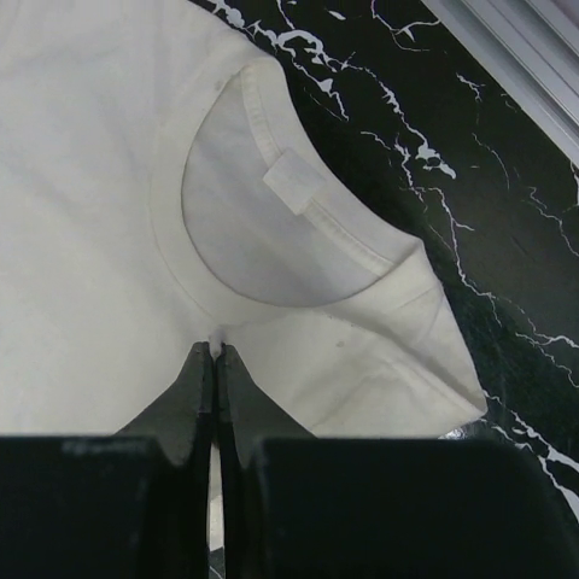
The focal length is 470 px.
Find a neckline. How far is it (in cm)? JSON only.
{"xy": [235, 54], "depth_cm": 28.6}
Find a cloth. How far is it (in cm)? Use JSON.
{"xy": [86, 189], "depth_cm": 32.0}
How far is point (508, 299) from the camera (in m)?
0.268
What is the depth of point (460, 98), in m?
0.262
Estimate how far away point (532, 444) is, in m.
0.273
